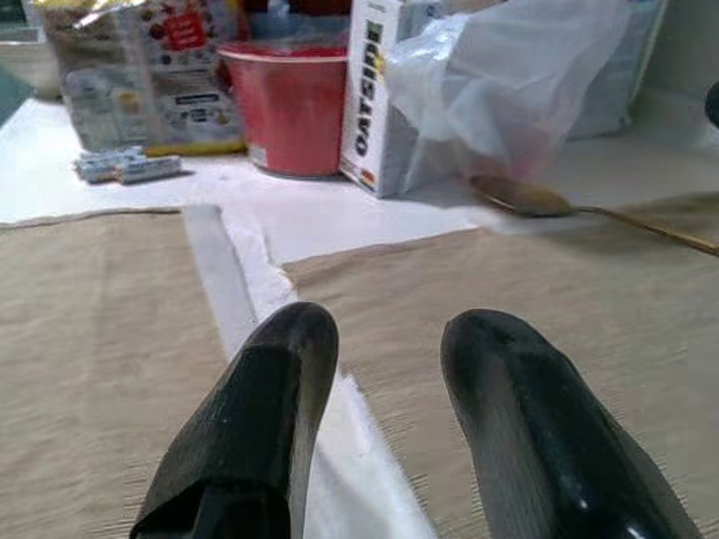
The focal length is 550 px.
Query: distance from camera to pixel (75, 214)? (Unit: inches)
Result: 14 inches, roughly.
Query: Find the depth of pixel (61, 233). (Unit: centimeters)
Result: Around 32 centimeters.
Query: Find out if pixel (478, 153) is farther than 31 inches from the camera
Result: no
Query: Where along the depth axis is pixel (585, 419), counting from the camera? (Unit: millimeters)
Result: 65 millimeters from the camera.
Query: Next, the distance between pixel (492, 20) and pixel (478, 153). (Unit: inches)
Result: Looks like 3 inches.
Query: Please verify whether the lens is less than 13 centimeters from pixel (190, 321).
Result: no
